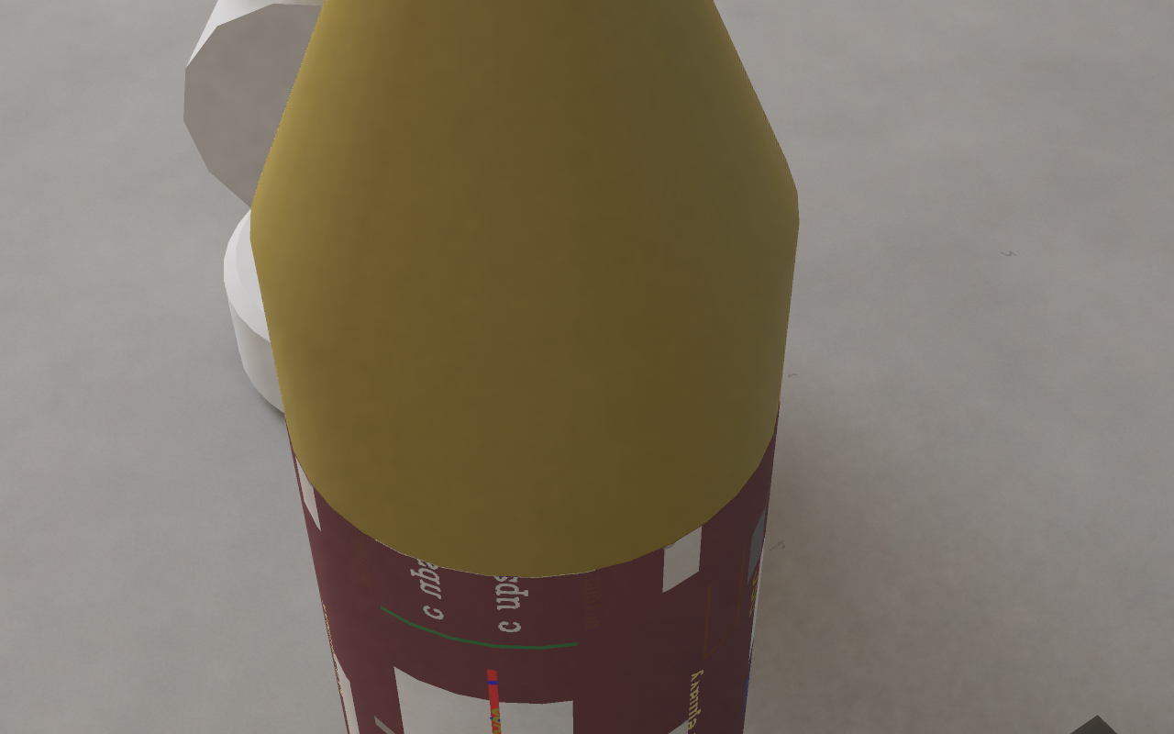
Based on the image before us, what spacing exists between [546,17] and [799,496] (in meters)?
0.266

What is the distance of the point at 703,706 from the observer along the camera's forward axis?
10.77 inches

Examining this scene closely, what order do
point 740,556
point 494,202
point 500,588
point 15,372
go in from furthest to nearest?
point 15,372, point 740,556, point 500,588, point 494,202

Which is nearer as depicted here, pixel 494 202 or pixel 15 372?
pixel 494 202

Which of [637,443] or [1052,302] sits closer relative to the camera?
[637,443]

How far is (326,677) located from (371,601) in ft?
0.516

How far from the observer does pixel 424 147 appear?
195 millimetres

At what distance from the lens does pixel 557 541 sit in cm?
22.5

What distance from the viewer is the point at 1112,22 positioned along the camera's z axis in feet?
1.930

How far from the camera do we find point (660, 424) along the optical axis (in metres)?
0.215

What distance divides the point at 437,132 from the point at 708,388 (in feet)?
0.165

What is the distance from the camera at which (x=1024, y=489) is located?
0.437 metres

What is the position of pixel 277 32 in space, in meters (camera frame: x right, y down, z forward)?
(-0.068, -0.073, 0.364)

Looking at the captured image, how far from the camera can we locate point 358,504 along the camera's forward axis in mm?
231

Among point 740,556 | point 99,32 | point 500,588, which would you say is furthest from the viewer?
point 99,32

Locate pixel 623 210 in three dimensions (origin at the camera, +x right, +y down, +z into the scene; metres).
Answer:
(0.004, -0.019, 0.198)

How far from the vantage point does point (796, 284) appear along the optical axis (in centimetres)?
49.3

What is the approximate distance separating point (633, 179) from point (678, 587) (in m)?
0.071

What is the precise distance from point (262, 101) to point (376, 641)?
0.165 meters

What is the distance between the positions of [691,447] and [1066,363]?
276 millimetres

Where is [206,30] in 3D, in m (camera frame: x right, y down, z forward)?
(-0.087, -0.077, 0.378)

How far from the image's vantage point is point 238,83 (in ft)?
1.232
